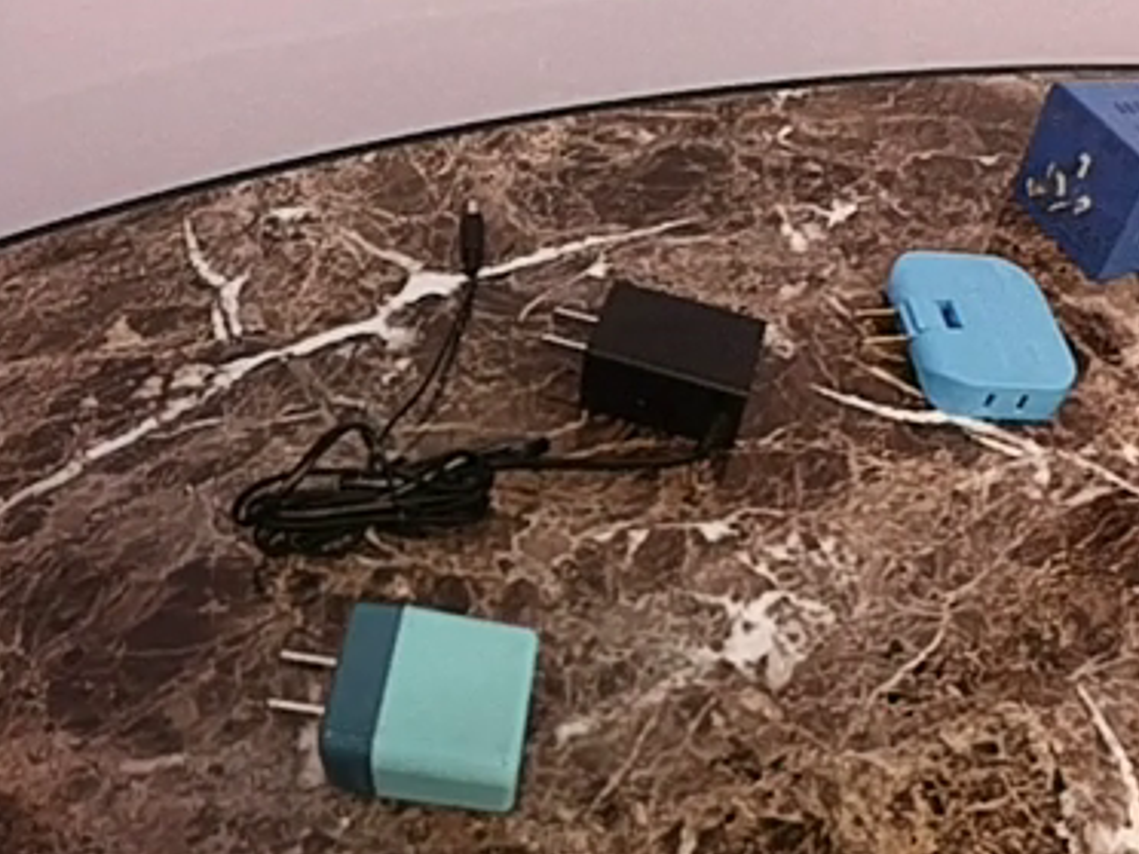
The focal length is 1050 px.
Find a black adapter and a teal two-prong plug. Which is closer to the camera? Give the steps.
Black adapter: pixel (669, 362), depth ≈ 29.0 cm
Teal two-prong plug: pixel (430, 705), depth ≈ 23.2 cm
Comparison: 23.2 < 29.0
Closer: teal two-prong plug
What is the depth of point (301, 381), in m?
0.321
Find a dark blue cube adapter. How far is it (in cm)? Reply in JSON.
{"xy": [1125, 172], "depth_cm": 31.9}
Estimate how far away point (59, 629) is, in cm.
27.3
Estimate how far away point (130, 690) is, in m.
0.263
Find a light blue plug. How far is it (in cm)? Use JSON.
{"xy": [981, 332], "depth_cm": 31.4}
